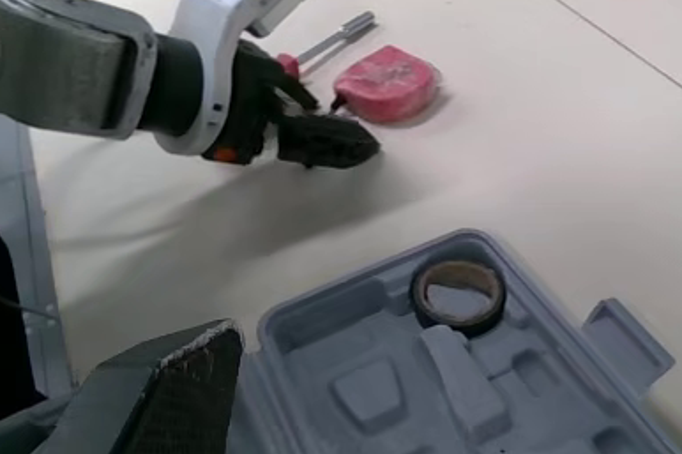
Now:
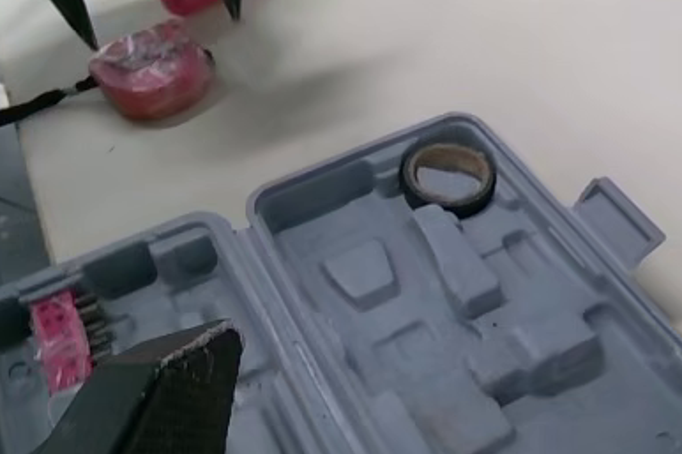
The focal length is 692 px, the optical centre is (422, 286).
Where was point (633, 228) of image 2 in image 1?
[642, 352]
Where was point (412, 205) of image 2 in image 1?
[422, 324]
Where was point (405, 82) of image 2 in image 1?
[419, 196]
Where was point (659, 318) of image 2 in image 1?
[671, 447]
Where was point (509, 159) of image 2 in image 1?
[518, 277]
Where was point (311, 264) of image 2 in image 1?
[321, 385]
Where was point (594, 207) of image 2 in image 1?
[602, 329]
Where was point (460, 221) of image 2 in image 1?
[469, 341]
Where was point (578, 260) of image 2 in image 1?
[588, 383]
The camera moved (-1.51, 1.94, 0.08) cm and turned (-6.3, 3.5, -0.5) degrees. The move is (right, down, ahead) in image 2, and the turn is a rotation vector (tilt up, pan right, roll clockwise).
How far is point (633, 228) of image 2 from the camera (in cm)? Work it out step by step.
Match in image 1: (642, 352)
Lens distortion: small
Without the rotation = (642, 352) rotated by (6.3, -3.5, 0.5) degrees = (595, 277)
Parallax in y = 277 - 228 = 49 px
Pixels from centre = 277 - 286 = -9 px
Depth = (focal length * move down - pixels from centre * move ahead) / parallax = (692 * 1.94 - (-9) * 0.08) / 49 = (1342.48 - (-0.72)) / 49 = 1343.2 / 49 = 27.4 cm
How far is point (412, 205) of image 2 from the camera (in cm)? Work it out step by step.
Match in image 1: (422, 324)
Lens distortion: small
Without the rotation = (422, 324) rotated by (6.3, -3.5, 0.5) degrees = (380, 248)
Parallax in y = 248 - 205 = 43 px
Pixels from centre = 248 - 286 = -38 px
Depth = (focal length * move down - pixels from centre * move ahead) / parallax = (692 * 1.94 - (-38) * 0.08) / 43 = (1342.48 - (-3.04)) / 43 = 1345.52 / 43 = 31.3 cm
